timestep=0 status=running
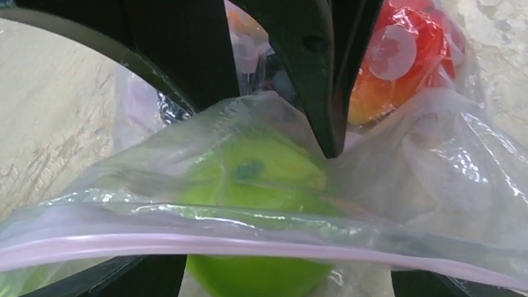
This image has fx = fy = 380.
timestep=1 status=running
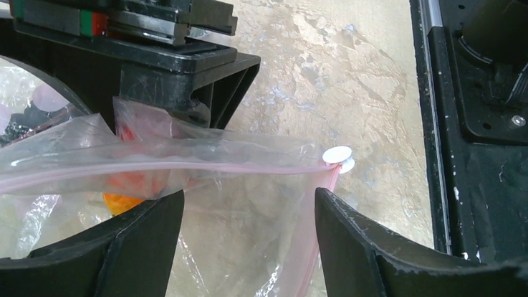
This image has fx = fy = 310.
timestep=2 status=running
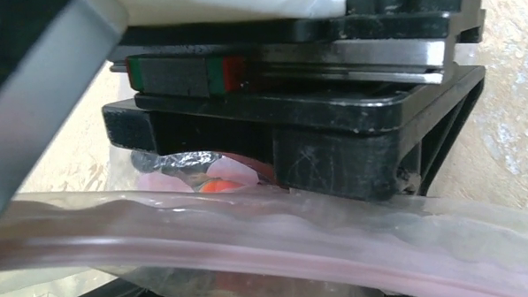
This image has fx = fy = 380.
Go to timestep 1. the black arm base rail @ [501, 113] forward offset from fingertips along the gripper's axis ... 9.8 centimeters
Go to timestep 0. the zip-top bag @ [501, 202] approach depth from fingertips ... 3.8 centimeters
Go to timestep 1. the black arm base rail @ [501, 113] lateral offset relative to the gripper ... 19.5 centimeters to the right
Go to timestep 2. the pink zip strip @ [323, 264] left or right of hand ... right
